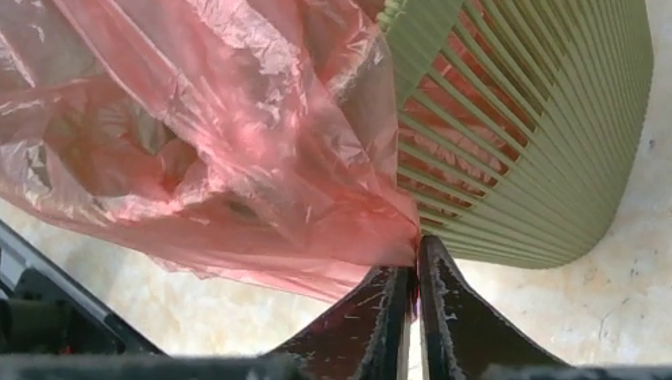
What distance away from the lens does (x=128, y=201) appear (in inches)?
5.26

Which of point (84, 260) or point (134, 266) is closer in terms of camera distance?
point (134, 266)

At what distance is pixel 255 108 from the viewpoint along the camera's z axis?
0.363 ft

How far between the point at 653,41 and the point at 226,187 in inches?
13.83

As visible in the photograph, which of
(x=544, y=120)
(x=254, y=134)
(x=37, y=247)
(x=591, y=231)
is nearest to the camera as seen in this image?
(x=254, y=134)

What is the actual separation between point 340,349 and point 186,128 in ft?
0.193

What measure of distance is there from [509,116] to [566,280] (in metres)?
0.222

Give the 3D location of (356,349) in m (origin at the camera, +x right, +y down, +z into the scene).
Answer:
(0.003, 0.021, 0.079)

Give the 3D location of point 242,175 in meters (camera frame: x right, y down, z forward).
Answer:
(-0.017, -0.003, 0.111)

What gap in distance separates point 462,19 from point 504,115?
54 millimetres

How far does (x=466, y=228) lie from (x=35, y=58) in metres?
0.170

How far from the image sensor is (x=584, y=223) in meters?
0.302

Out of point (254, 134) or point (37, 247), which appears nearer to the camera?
point (254, 134)

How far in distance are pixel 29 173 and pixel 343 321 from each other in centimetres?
10.1

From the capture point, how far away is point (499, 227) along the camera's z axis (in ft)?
0.755

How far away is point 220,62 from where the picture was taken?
115mm

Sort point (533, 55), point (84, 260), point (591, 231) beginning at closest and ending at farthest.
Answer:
1. point (533, 55)
2. point (591, 231)
3. point (84, 260)

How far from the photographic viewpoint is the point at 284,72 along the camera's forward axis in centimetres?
10.9

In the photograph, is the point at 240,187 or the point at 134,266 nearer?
the point at 240,187

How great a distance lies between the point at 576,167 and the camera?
9.72 inches

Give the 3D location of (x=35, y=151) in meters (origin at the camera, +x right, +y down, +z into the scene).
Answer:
(-0.074, -0.010, 0.159)

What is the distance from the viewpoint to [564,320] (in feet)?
1.170

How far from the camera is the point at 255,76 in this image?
11.1cm
